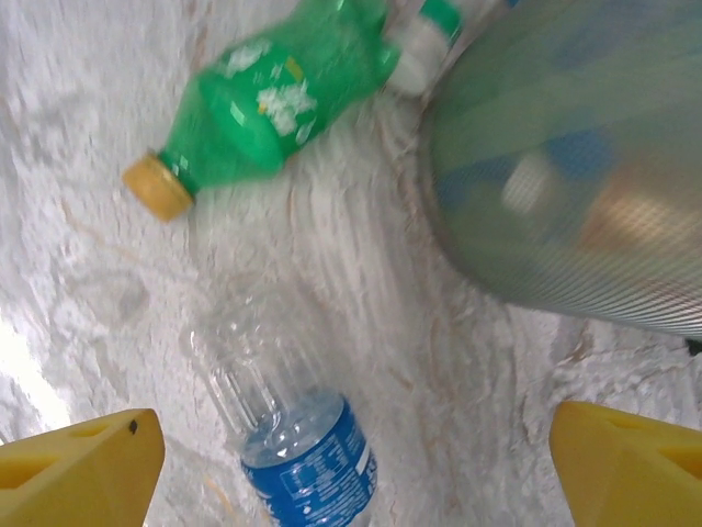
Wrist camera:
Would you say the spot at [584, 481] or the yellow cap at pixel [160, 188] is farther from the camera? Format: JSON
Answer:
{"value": "yellow cap at pixel [160, 188]"}
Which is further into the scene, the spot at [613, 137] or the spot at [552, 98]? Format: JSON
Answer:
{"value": "spot at [552, 98]"}
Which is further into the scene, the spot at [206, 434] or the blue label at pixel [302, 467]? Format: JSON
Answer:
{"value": "spot at [206, 434]"}
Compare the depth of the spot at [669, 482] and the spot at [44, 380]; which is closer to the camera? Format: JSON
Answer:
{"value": "spot at [669, 482]"}
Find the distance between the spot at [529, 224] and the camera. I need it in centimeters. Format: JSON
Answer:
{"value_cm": 21.0}
